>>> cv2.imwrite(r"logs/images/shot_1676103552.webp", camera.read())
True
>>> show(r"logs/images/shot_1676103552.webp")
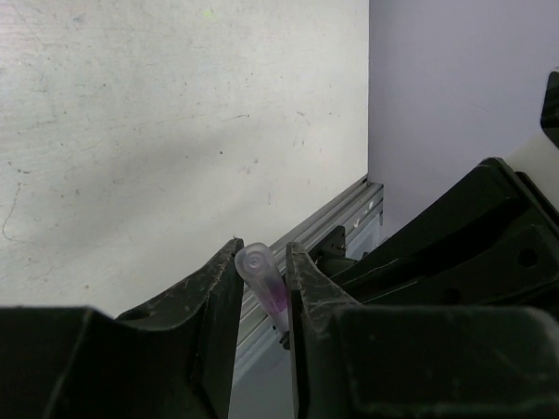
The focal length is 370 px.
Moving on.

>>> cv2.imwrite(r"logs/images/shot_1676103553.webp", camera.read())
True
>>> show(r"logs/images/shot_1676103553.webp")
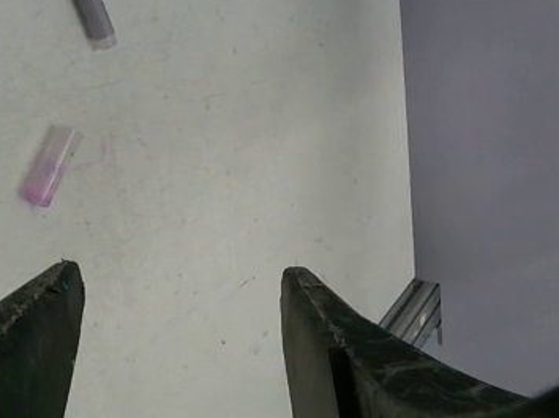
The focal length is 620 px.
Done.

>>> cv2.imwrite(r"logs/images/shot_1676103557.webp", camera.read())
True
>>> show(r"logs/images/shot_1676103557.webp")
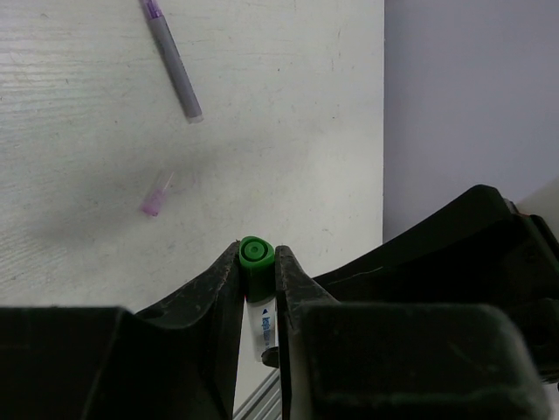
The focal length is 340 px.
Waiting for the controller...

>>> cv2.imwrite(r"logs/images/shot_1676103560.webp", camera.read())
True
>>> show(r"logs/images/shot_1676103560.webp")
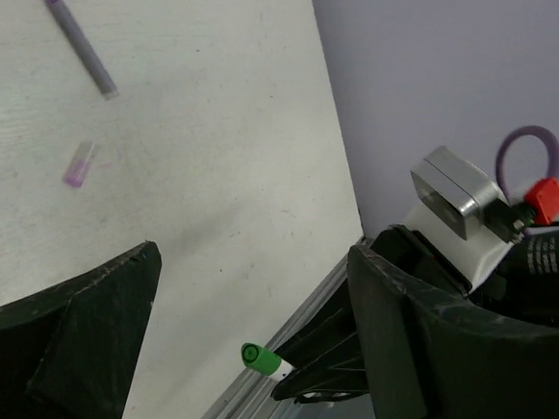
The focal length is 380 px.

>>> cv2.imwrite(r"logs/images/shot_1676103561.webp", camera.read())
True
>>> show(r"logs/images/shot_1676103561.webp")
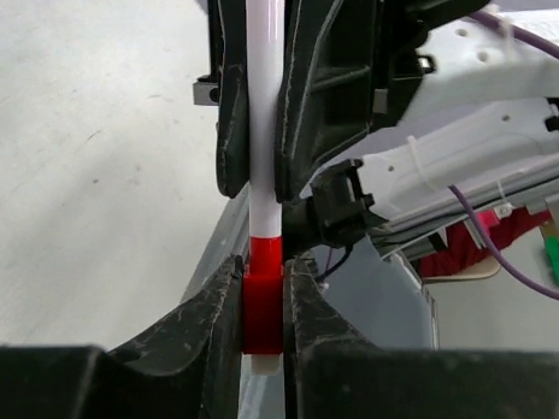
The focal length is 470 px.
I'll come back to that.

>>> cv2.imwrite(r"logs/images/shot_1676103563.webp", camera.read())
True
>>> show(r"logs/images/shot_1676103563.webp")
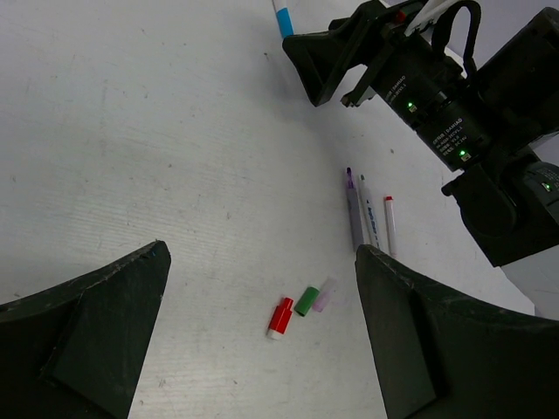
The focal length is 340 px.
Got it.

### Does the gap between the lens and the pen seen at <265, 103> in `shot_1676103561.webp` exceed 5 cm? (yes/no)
yes

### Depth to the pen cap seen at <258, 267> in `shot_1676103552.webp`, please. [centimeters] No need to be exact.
approximately 12 cm

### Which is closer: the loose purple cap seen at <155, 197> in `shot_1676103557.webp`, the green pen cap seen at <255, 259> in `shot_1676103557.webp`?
the green pen cap

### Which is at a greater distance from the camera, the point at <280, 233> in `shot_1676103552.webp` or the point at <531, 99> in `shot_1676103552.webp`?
the point at <531, 99> in `shot_1676103552.webp`

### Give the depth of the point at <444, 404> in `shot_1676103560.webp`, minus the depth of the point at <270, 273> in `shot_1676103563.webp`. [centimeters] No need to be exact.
-27 cm

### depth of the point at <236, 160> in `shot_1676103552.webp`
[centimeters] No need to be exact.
approximately 36 cm

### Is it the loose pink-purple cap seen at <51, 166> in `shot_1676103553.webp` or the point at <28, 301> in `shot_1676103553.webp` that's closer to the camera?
the point at <28, 301> in `shot_1676103553.webp`

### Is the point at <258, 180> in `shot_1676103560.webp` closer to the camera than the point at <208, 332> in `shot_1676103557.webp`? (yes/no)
no

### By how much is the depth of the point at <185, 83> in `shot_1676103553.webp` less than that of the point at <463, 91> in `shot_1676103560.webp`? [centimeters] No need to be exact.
27 cm

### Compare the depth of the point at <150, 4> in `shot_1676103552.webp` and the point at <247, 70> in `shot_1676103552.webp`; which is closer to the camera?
the point at <150, 4> in `shot_1676103552.webp`

